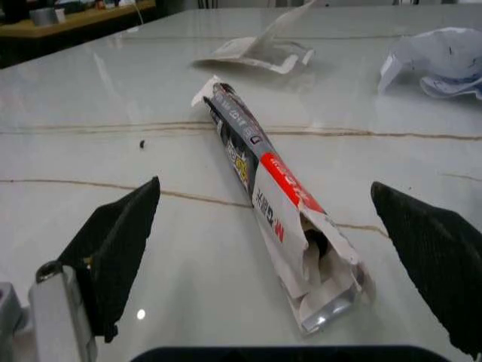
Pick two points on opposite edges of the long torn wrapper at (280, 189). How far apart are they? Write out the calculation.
Real size: about 15.7 cm
Endpoints: (231, 86), (339, 312)
Apparent size = sqrt((339 - 231)^2 + (312 - 86)^2) = 250 px
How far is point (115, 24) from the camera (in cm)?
140.2
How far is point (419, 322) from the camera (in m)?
0.094
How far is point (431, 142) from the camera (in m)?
0.175
